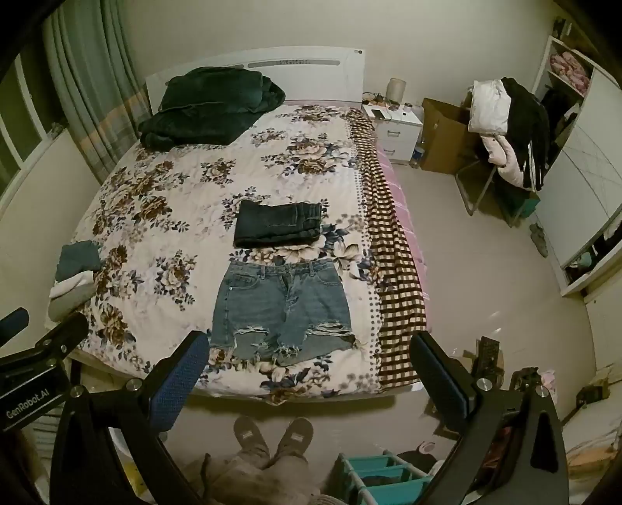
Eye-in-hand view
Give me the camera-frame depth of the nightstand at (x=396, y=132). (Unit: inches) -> 59.9 inches
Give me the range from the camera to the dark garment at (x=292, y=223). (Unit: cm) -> 79.4 centimeters
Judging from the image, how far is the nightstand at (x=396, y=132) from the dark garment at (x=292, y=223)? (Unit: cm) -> 131.9 centimeters
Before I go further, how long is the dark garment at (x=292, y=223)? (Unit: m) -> 0.300 meters
